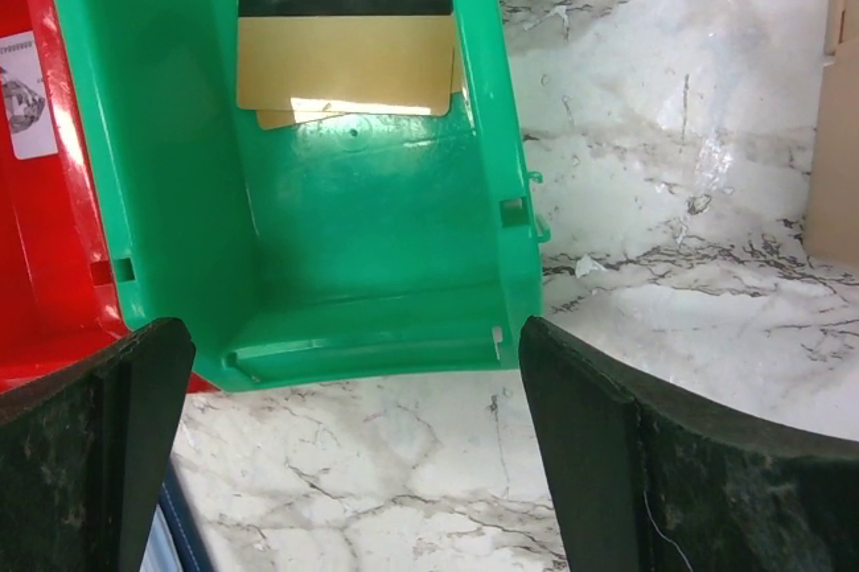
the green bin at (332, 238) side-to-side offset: left: 0.011 metres
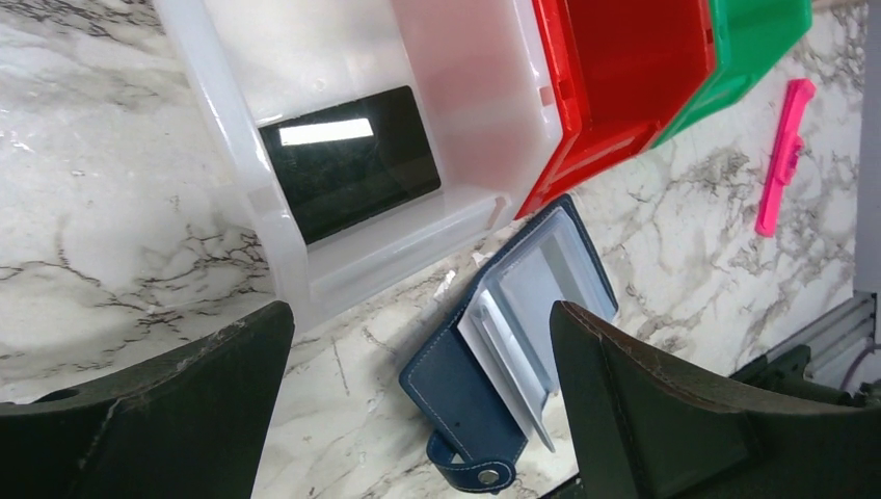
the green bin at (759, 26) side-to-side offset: right: 0.206 metres
